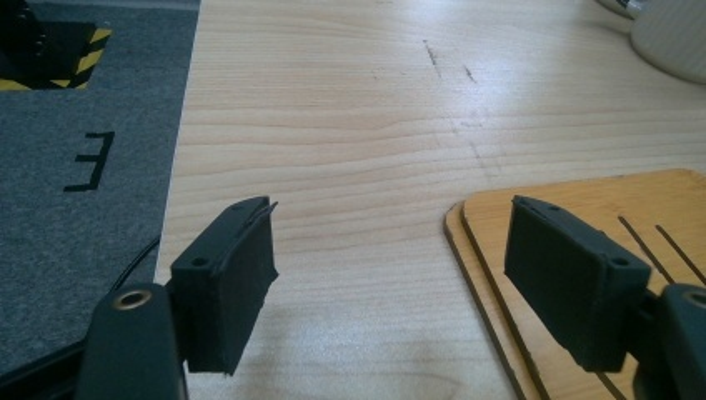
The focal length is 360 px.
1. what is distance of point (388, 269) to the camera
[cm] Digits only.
14.1
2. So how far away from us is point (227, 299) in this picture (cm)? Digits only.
6.8
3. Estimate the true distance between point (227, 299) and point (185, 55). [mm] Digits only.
1372
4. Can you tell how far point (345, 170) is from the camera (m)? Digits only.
0.169
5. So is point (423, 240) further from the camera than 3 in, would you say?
yes
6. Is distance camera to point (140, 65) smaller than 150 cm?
yes
